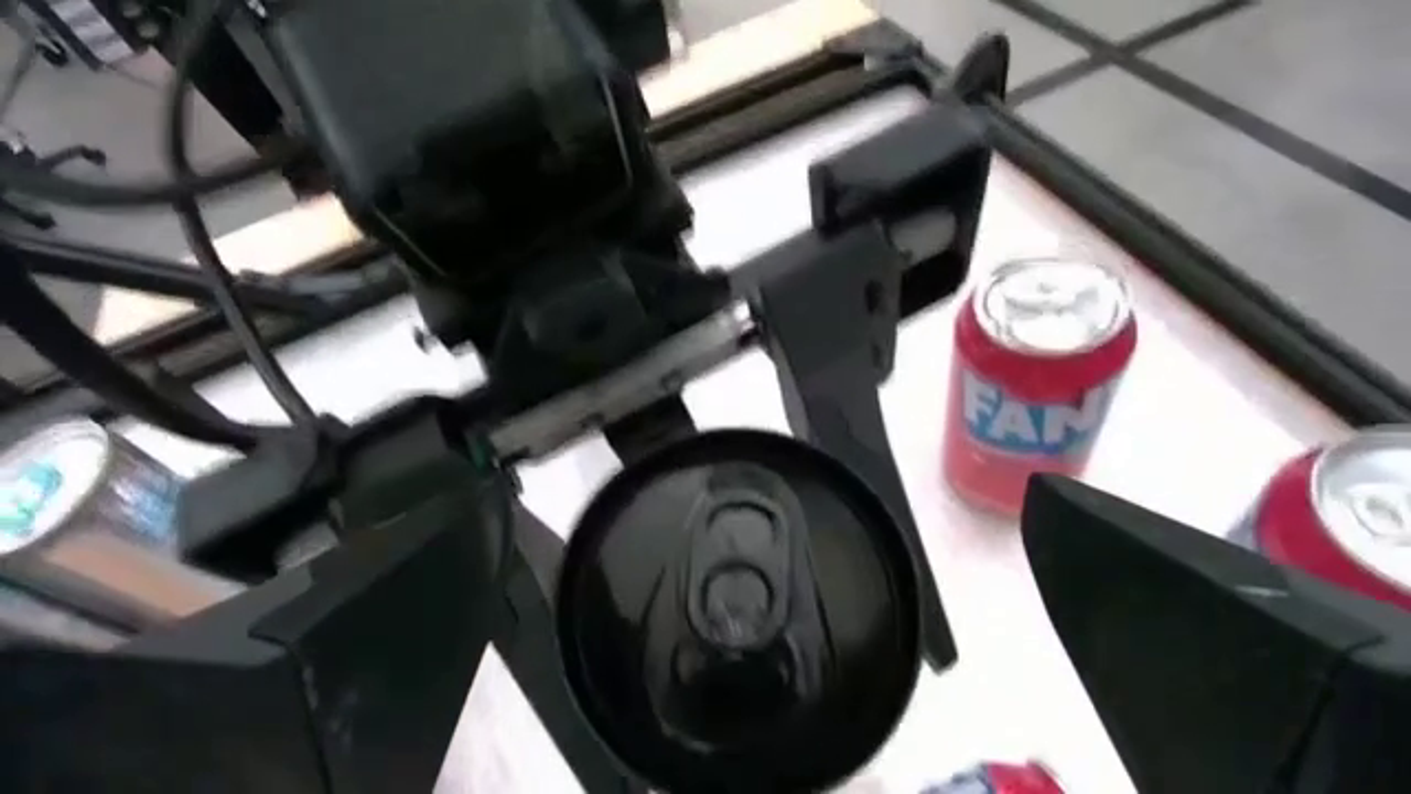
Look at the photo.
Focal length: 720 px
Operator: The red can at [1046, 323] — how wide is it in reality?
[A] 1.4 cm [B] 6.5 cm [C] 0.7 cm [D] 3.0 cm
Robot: B
